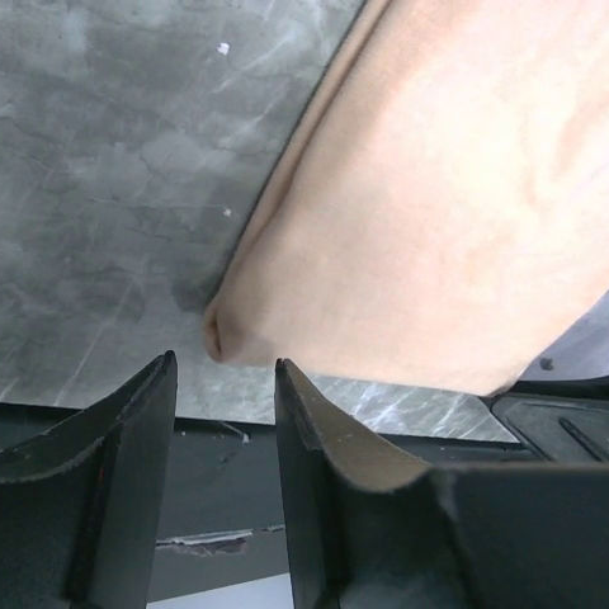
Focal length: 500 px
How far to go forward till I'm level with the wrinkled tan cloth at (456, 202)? 2.6 inches.
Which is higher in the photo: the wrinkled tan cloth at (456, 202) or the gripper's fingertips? The wrinkled tan cloth at (456, 202).
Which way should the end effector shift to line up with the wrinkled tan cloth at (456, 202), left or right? Right.
